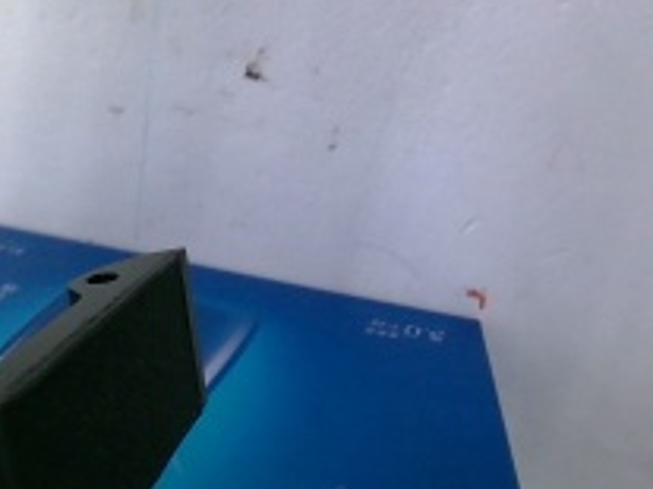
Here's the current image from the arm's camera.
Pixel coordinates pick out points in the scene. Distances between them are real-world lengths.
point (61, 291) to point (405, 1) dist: 169 mm
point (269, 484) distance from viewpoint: 174 mm
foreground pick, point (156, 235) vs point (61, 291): point (61, 291)
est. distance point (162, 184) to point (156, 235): 22 mm
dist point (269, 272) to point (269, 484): 145 mm
